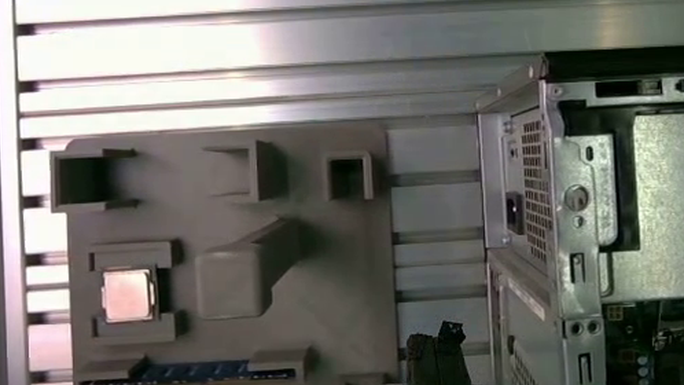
[INFO] the cpu at (128, 294) breadth: 3.5 centimeters
[INFO] the cpu at (128, 294) depth value: 35.3 centimeters
[INFO] 3D dist the cpu at (128, 294) to the tray at (322, 275): 12.6 centimeters
